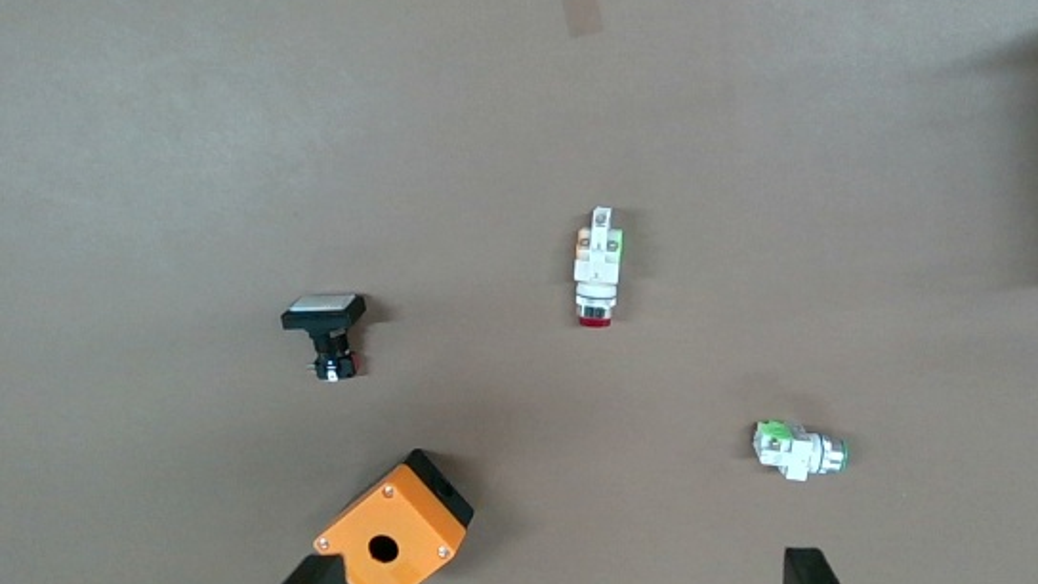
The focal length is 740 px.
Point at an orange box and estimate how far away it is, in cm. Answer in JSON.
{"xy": [401, 533], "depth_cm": 51.8}
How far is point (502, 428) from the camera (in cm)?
56.5
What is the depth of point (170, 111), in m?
0.531
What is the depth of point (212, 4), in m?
0.515
